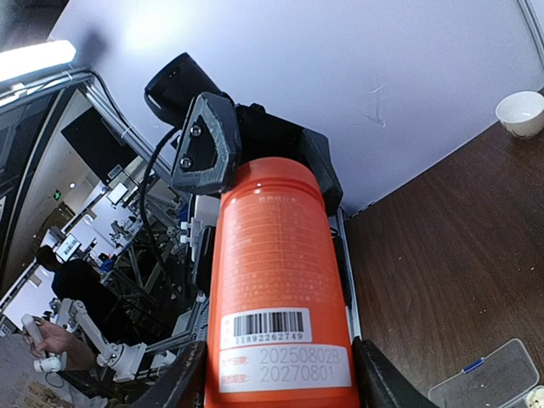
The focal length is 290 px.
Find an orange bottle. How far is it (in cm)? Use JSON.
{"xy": [280, 344], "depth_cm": 7.2}
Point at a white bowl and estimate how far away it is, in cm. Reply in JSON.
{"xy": [520, 112], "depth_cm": 43.8}
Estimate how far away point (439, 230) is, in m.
0.468
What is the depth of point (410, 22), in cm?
50.4
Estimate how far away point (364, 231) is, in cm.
62.2
